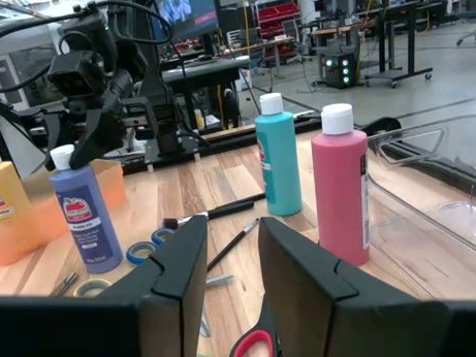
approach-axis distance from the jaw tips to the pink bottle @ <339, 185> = 7 inches.
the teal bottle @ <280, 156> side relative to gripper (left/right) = Right.
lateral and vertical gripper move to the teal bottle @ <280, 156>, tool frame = Right: 3 inches and down: 3 inches.
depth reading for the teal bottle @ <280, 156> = 17 inches.
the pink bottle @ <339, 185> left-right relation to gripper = Right.
